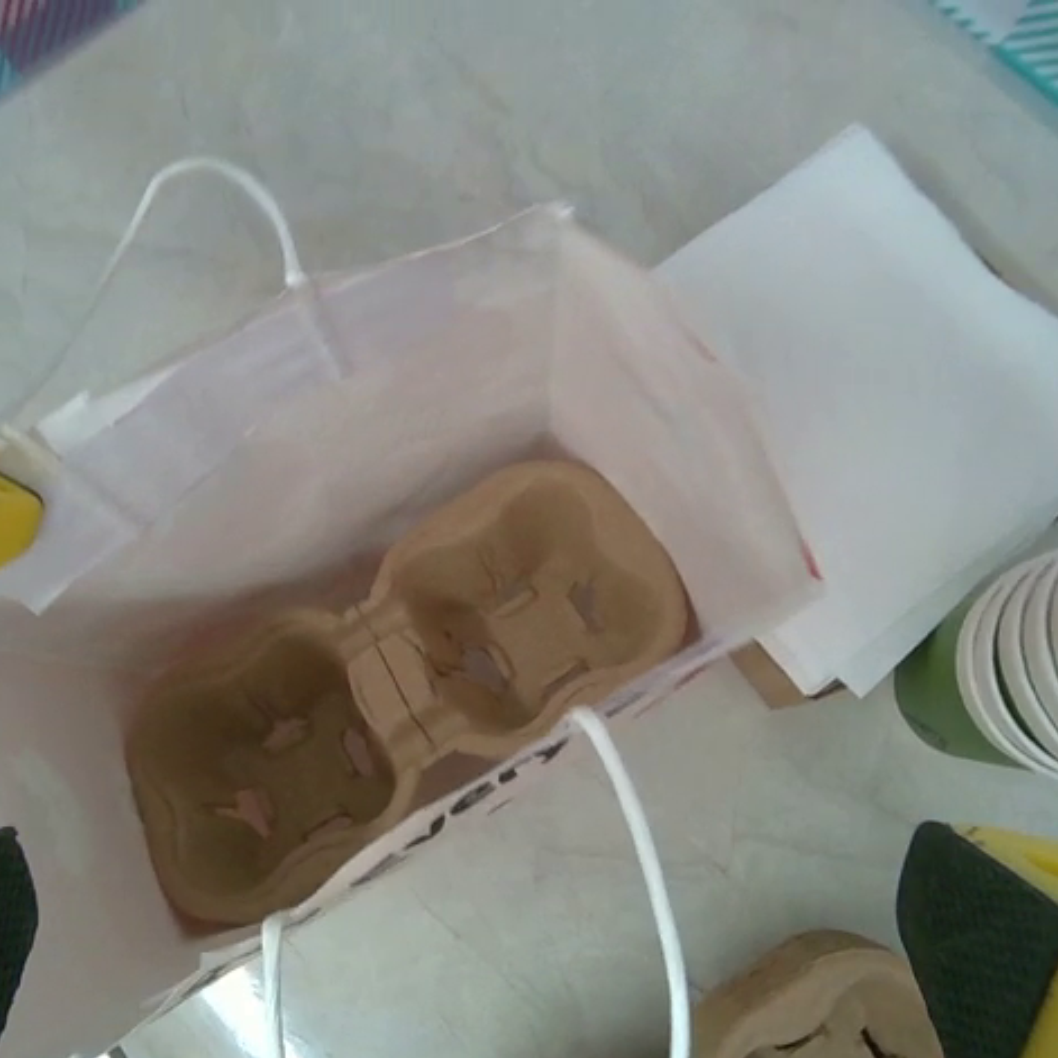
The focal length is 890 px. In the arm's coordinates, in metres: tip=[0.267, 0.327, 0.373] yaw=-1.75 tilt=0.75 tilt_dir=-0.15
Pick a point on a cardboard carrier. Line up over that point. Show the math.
Cardboard carrier: at (427, 511)
Going straight down, the gripper lands at: (482, 818)
Offset right in the image ≈ -0.020 m
Offset up in the image ≈ 0.123 m
Image right, in the arm's axes = (cos(yaw), sin(yaw)) = (cos(-1.75), sin(-1.75)) = (-0.178, -0.984)
Image up, in the arm's axes = (-sin(yaw), cos(yaw)) = (0.984, -0.178)
Move = offset right × image right + offset up × image up = -0.020 × (-0.178, -0.984) + 0.123 × (0.984, -0.178) = (0.125, -0.002) m
New position = tip + move = (0.267, 0.327) + (0.125, -0.002) = (0.392, 0.325) m
Length of the move = √(0.125² + (-0.002)²) = 0.125 m
Lined up to begin with (within 0.02 m)? 0.125 ≥ 0.02, so no
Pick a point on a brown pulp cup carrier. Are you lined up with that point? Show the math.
Brown pulp cup carrier: at (284, 746)
Going straight down, the gripper lands at: (482, 818)
Offset right in the image ≈ -0.085 m
Offset up in the image ≈ 0.031 m
Image right, in the arm's axes = (cos(yaw), sin(yaw)) = (cos(-1.75), sin(-1.75)) = (-0.178, -0.984)
Image up, in the arm's axes = (-sin(yaw), cos(yaw)) = (0.984, -0.178)
Move = offset right × image right + offset up × image up = -0.085 × (-0.178, -0.984) + 0.031 × (0.984, -0.178) = (0.046, 0.078) m
New position = tip + move = (0.267, 0.327) + (0.046, 0.078) = (0.313, 0.405) m
Length of the move = √(0.046² + 0.078²) = 0.091 m
Lined up (within 0.02 m)? 0.091 ≥ 0.02, so no
